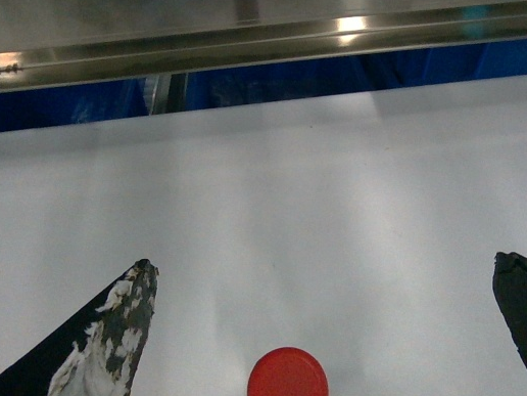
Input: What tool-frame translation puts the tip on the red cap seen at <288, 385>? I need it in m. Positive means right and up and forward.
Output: (-0.010, -0.107, 0.039)
